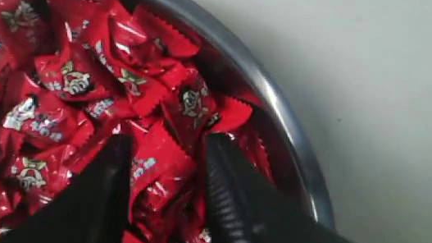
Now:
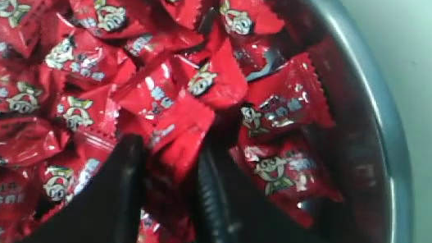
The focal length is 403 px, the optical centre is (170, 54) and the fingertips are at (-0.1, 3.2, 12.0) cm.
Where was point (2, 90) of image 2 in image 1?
out of view
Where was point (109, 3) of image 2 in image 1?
[76, 69]
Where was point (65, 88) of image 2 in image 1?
[21, 149]
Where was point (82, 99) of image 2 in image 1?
[36, 160]
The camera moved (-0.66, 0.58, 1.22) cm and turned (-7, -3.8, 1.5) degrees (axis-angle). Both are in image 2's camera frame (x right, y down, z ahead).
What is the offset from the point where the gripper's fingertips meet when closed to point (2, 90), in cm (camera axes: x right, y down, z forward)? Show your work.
Same point in image 1: out of view, so can't triangulate
Estimated depth ≈ 15.5 cm
Right of the camera = (x - centre x) · depth / focal length = (2 - 170) · 15.5 / 403 = -6.5 cm
Down from the camera = (y - centre y) · depth / focal length = (90 - 54) · 15.5 / 403 = 1.4 cm
From the fingertips = (right, down, depth) - fingertips = (-6.5, 1.4, 15.5) - (-0.1, 3.2, 12.0) = (-6.4, -1.8, 3.5) cm
Between the fingers? no
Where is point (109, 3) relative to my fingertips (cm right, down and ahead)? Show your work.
Same point in image 1: (76, 69)
Lens distortion: small
Corrected for the turn = (76, 69) rotated by (7, 3.8, -1.5) degrees = (103, 22)
Shift in y = 22 - 3 = 19 px
Pixels from centre = 22 - 54 = -32 px
Depth = (focal length · move down - pixels from centre · move ahead) / shift = (403 · 0.58 - (-32) · 1.22) / 19 = (233.74 - (-39.04)) / 19 = 272.78 / 19 = 14.4 cm
Right of the camera = (x - centre x) · depth / focal length = (109 - 170) · 14.4 / 403 = -2.2 cm
Down from the camera = (y - centre y) · depth / focal length = (3 - 54) · 14.4 / 403 = -1.8 cm
From the fingertips = (right, down, depth) - fingertips = (-2.2, -1.8, 14.4) - (-0.1, 3.2, 12.0) = (-2.1, -5.0, 2.4) cm
Between the fingers? no
